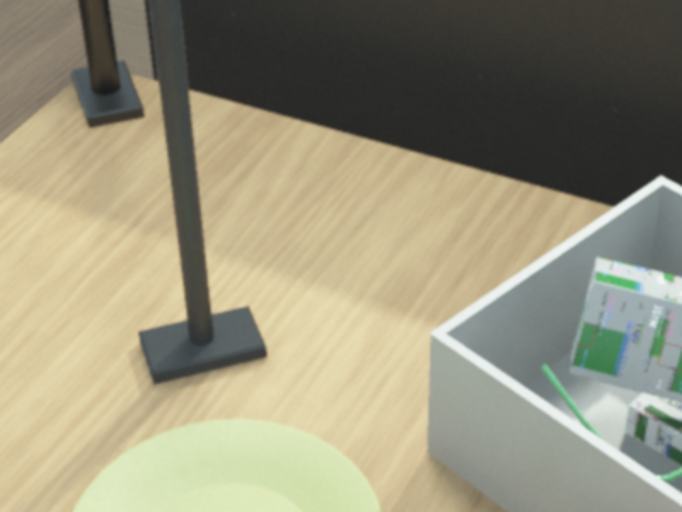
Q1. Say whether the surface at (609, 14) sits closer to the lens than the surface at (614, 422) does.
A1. nope

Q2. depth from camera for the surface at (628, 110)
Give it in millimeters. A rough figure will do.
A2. roughly 1352 millimetres

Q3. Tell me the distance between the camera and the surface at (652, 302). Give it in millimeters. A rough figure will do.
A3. roughly 961 millimetres

